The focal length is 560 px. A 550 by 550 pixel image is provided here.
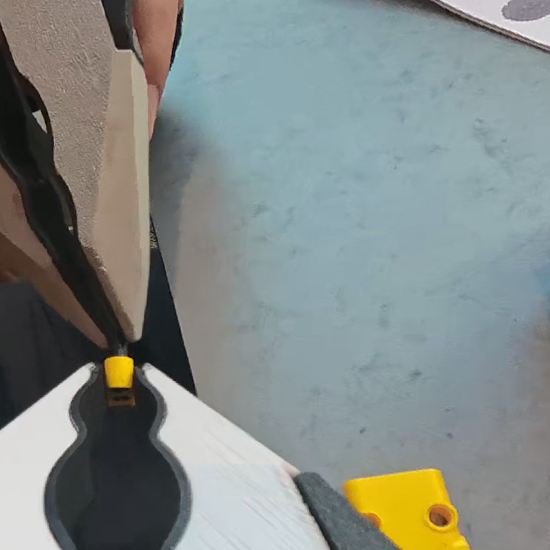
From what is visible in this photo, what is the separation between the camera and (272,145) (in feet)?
0.766

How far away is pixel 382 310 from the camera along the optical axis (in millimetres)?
185

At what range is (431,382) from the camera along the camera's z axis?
0.169m

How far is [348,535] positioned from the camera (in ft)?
0.274

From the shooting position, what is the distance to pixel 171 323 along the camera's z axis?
0.642 feet

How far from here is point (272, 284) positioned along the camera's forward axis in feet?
0.639

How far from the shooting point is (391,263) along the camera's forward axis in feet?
0.639

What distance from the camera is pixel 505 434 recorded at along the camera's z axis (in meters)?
0.158

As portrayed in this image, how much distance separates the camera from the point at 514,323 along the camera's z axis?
17.8 cm
